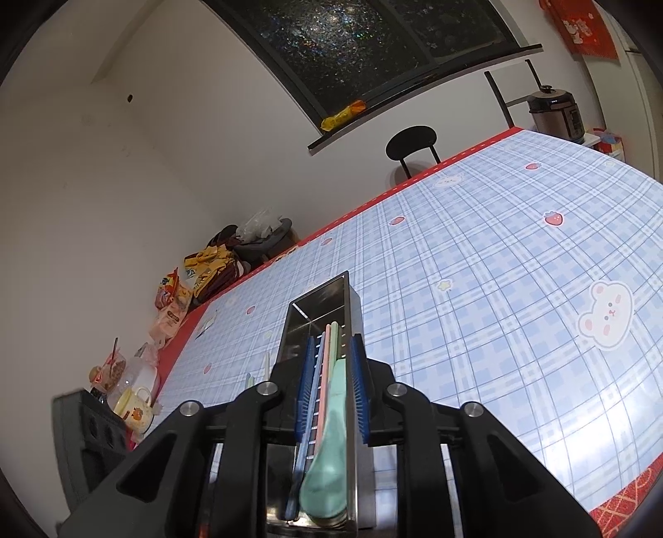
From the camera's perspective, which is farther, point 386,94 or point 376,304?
point 386,94

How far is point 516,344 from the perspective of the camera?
154 millimetres

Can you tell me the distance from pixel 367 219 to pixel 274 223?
0.80 m

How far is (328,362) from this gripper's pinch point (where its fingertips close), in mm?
148

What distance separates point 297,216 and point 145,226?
0.84 metres

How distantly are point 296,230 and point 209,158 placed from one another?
681mm

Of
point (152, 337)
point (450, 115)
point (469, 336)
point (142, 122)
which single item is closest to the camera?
point (469, 336)

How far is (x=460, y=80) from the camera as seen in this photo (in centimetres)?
87.4

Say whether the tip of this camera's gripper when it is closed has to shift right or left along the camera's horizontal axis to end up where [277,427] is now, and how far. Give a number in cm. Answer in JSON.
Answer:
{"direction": "left", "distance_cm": 1.7}

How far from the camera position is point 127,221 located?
3.008 ft

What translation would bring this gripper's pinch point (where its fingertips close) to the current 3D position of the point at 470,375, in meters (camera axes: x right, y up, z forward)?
(0.108, -0.041, 0.036)

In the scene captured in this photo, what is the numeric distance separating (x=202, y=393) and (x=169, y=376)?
269mm

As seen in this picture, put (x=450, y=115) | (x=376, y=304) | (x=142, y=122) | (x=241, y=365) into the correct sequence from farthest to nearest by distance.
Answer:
(x=142, y=122) > (x=450, y=115) > (x=241, y=365) > (x=376, y=304)

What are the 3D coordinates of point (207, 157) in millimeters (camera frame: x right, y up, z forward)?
(-710, 684, 1249)

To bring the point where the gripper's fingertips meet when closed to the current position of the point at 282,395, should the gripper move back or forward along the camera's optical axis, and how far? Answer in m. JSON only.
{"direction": "back", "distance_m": 0.050}

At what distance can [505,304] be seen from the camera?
0.19m

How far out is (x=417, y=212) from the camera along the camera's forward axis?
41.2cm

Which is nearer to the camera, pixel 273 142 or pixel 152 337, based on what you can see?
pixel 152 337

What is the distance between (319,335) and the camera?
326 mm

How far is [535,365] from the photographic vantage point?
132 millimetres

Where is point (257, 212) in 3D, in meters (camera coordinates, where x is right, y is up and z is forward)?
(-0.379, 0.327, 1.274)

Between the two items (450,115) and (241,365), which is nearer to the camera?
(241,365)

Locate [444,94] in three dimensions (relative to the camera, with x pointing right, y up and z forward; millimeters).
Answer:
(570, 902, 935)

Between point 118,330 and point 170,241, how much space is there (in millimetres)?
564

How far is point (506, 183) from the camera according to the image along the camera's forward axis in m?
0.31

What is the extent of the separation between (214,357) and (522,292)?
1.720 ft

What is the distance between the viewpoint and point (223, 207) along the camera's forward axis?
140.8cm
